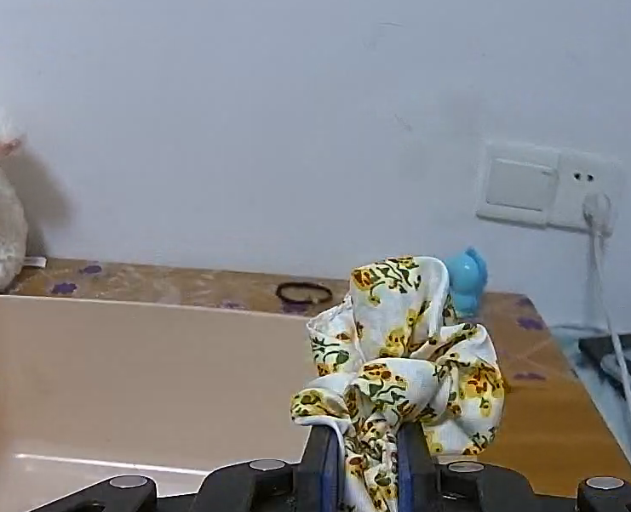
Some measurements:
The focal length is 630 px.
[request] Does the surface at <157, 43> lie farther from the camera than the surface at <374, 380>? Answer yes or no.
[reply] Yes
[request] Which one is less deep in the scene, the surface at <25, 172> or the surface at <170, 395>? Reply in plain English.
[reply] The surface at <170, 395> is closer to the camera.
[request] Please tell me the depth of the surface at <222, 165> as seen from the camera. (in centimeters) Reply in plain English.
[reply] Approximately 68.6 cm.
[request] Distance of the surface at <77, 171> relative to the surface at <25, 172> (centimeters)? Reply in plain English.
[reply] About 6.7 cm apart.
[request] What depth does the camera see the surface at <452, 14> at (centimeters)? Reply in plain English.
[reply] 62.3 cm or so.
